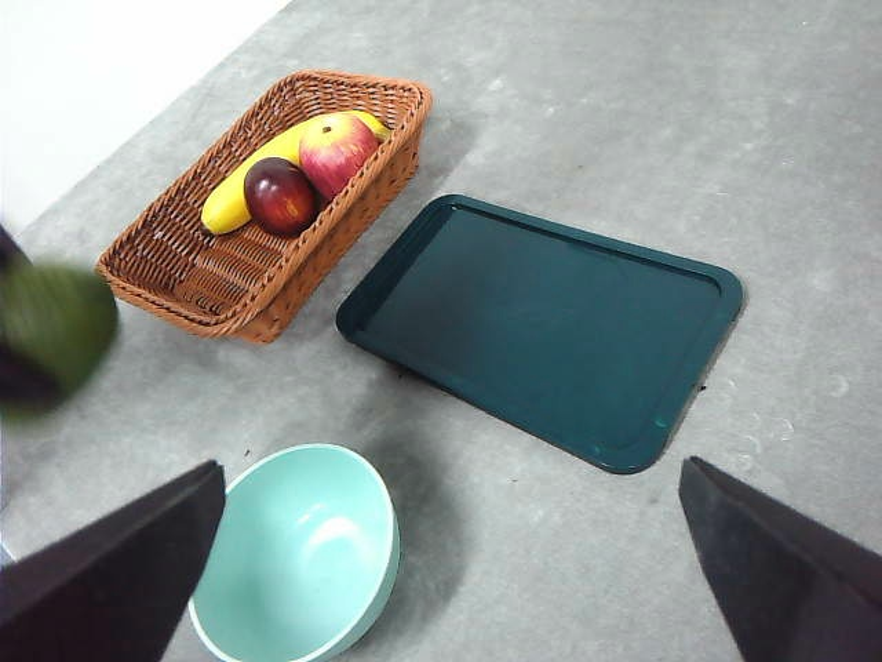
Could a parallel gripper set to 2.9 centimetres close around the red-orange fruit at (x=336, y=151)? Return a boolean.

False

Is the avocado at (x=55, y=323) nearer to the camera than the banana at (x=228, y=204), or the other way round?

avocado

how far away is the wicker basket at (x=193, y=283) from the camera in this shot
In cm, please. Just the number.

56.5

